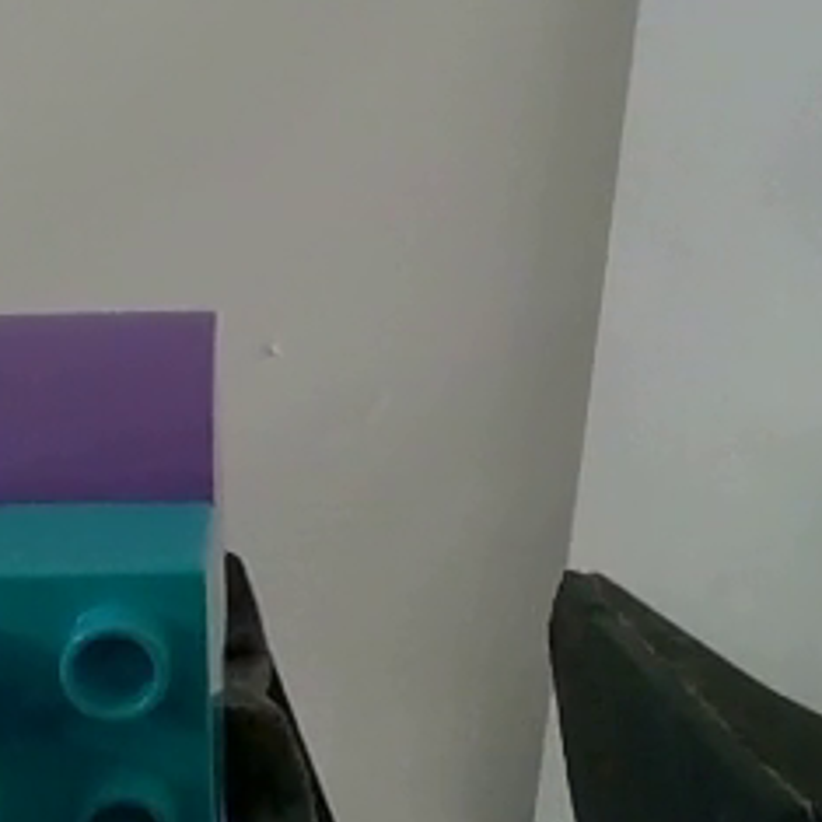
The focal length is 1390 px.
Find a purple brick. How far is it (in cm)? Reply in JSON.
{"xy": [78, 407], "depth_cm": 14.1}
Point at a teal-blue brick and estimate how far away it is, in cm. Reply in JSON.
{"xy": [40, 641], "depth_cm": 12.0}
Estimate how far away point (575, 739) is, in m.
0.137
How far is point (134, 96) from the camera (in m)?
0.759
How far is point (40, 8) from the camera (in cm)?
75.2
